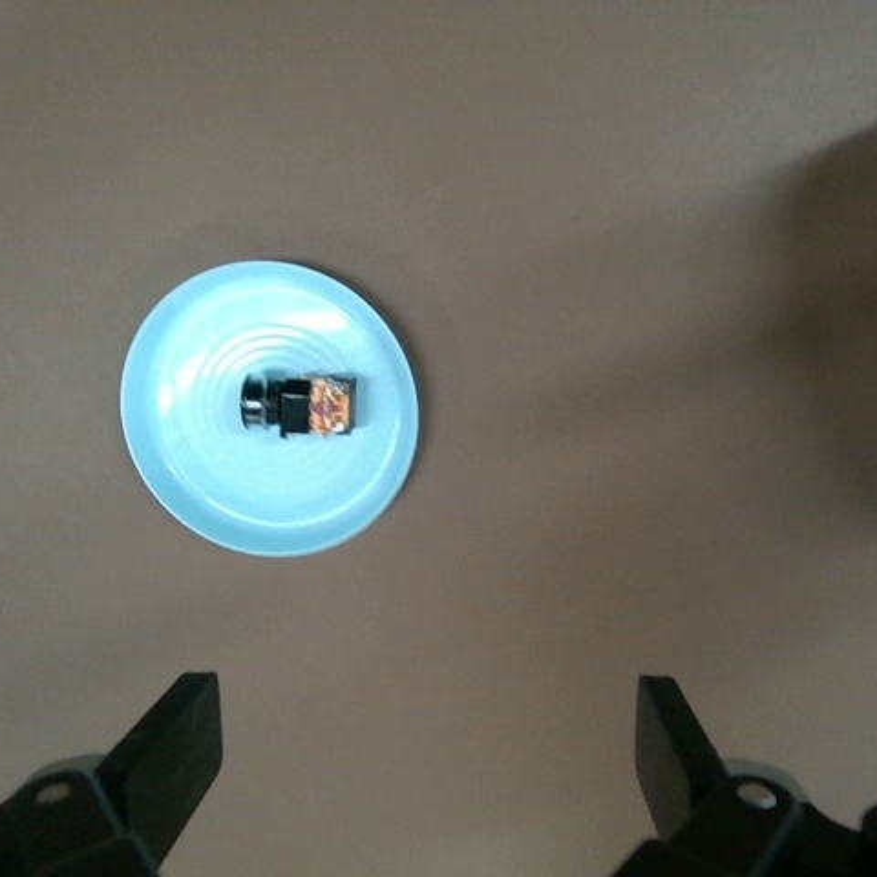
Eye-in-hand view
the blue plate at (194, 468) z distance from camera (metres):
0.459
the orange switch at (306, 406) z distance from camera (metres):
0.430
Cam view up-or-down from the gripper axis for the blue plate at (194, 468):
up
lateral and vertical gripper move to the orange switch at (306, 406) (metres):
0.092 left; 0.063 up
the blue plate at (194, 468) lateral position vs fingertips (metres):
0.171 left
